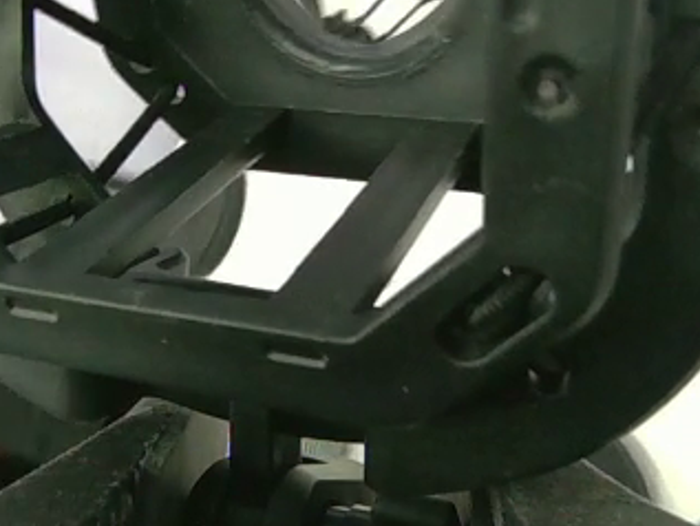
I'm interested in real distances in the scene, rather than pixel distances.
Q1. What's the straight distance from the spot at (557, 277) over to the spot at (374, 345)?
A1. 18mm.

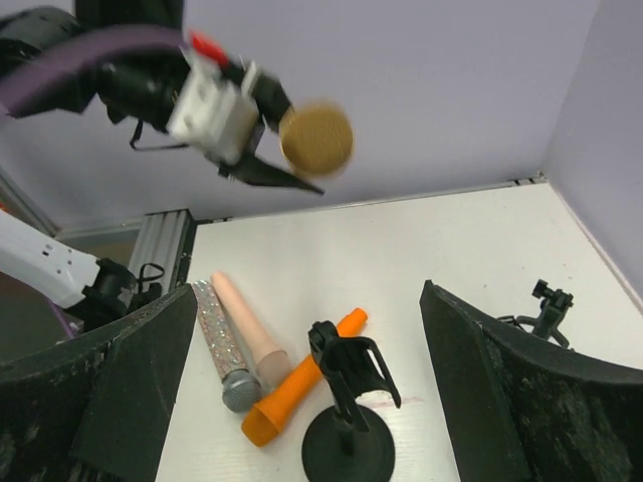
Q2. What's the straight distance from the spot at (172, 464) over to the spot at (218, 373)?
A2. 123mm.

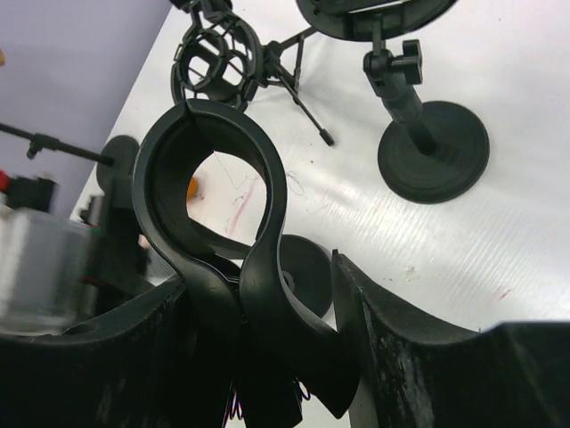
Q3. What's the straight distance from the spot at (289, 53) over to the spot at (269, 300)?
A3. 473mm.

